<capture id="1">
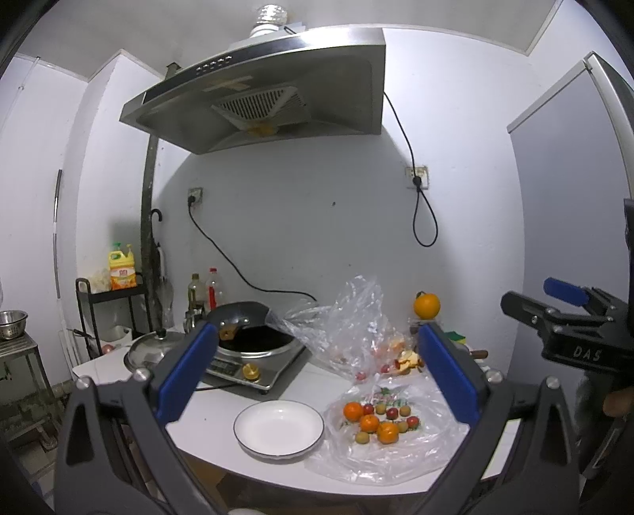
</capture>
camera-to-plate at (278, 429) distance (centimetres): 40.3
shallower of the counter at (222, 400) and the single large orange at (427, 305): counter
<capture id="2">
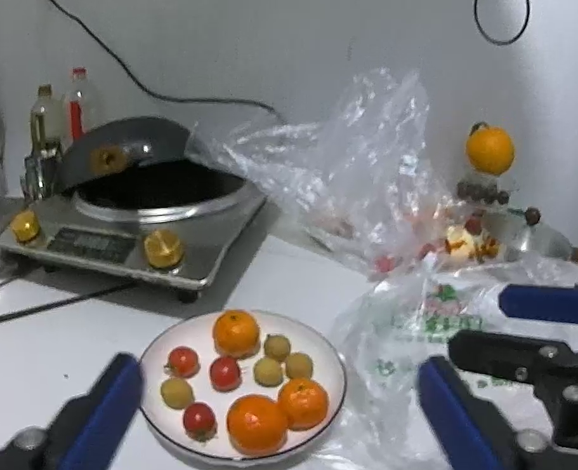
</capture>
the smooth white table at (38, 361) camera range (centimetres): 32.4
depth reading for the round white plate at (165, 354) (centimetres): 33.0
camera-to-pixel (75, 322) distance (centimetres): 39.0
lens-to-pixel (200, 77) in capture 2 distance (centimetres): 76.3
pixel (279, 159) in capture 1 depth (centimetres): 97.6
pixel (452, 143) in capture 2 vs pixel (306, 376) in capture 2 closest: pixel (306, 376) in capture 2
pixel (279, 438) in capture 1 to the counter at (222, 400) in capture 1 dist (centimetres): 20.3
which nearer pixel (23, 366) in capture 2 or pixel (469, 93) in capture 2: pixel (23, 366) in capture 2
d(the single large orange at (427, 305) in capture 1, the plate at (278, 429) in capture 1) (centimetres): 59.6
